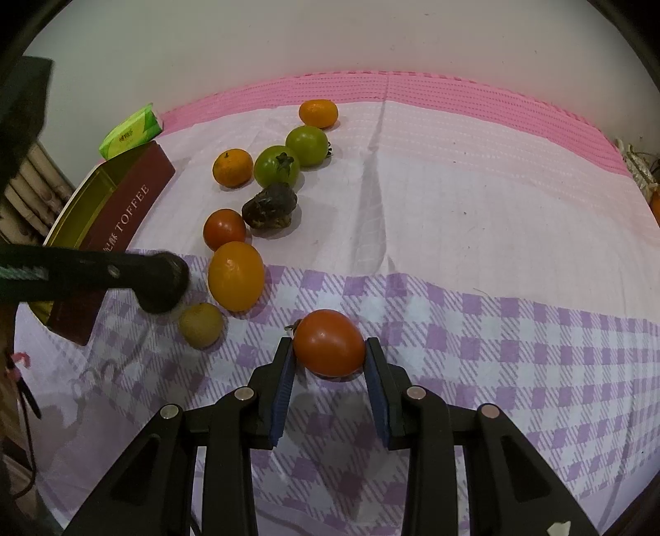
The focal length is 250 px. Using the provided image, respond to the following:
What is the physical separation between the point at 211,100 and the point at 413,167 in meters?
0.434

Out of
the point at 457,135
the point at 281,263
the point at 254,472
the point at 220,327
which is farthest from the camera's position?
the point at 457,135

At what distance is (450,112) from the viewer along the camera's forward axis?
0.232 meters

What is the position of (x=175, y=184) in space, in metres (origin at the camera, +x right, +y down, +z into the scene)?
(-0.170, -0.106, 0.230)

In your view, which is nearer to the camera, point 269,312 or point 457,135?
point 269,312

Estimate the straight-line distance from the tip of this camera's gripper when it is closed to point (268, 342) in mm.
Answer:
35

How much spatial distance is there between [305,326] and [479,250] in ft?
0.390

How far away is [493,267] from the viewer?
13.6cm

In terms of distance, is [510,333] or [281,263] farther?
[281,263]

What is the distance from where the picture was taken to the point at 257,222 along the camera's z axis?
0.523ft

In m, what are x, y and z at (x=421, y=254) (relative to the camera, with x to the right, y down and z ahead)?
(0.056, -0.015, 0.147)

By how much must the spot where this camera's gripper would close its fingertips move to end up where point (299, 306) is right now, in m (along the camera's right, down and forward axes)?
(-0.018, -0.022, 0.014)

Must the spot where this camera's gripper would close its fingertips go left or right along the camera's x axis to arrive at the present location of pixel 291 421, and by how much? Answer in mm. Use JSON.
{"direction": "left", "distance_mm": 20}

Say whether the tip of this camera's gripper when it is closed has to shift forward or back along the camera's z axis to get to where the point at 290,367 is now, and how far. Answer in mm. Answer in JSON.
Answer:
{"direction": "back", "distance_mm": 26}

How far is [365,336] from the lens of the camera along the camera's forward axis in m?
0.126

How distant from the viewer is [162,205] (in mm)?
217

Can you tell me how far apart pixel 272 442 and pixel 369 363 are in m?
0.051

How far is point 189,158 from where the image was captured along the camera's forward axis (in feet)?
0.834

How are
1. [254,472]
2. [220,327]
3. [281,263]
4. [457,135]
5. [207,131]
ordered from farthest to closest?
[207,131] > [457,135] > [281,263] > [220,327] > [254,472]

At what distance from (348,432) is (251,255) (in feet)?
0.346

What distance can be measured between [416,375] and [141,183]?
296 millimetres

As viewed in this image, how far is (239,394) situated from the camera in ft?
0.249

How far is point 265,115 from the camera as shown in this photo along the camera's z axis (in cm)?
27.5

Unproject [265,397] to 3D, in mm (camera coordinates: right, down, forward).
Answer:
(-21, 39, 77)

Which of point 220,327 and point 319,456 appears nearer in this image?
point 319,456

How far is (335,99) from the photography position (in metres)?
0.274

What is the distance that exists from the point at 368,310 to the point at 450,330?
0.046 meters
